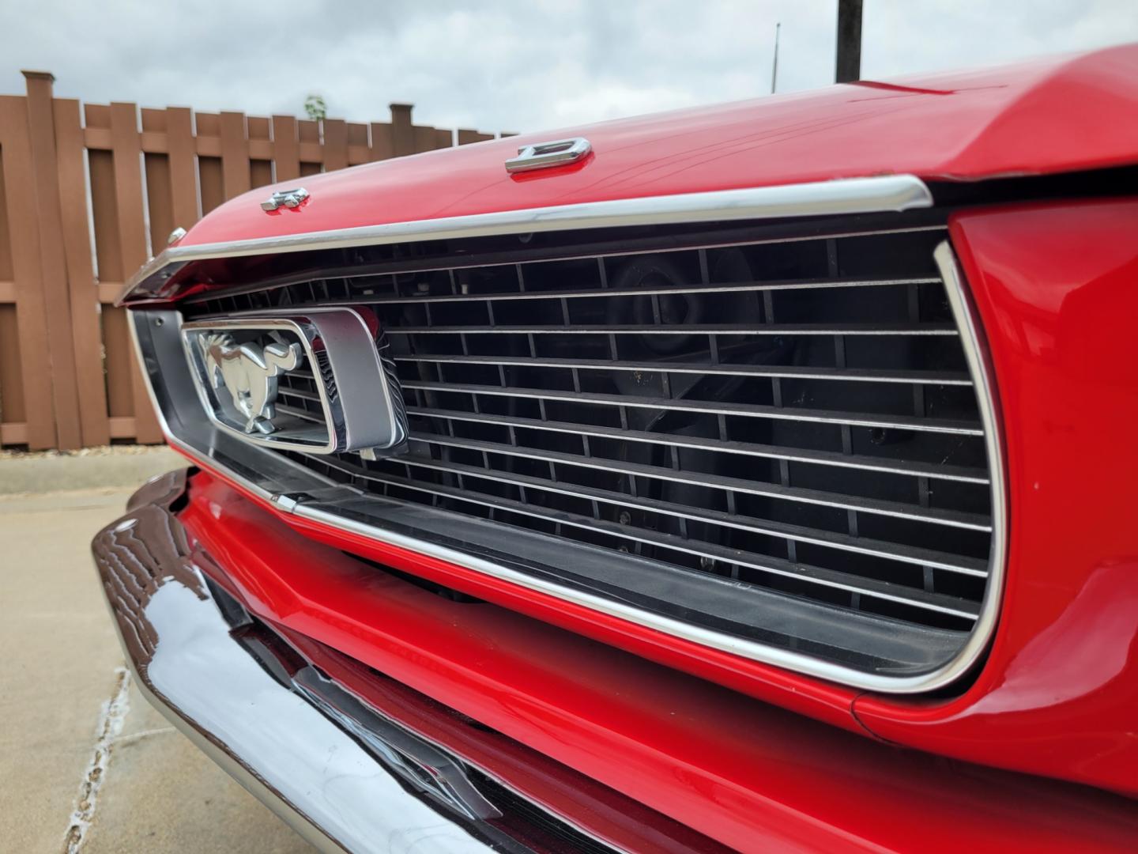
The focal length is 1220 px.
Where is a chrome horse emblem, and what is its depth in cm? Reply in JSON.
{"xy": [248, 375], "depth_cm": 125.8}
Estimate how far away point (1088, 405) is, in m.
0.691
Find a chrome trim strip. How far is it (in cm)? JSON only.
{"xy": [570, 215], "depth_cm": 83.8}
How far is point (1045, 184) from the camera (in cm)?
70.9
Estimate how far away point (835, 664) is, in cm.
78.7
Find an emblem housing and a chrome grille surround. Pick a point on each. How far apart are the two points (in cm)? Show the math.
Emblem housing: at (313, 374), depth ≈ 122.1 cm
Chrome grille surround: at (676, 471), depth ≈ 95.1 cm
Offset across the image ≈ 35.1 cm
Depth offset = 122.1 − 95.1 = 27.0 cm
Distance = √(offset across the image² + depth offset²) = √(35.1² + 27.0²) = 44.3 cm
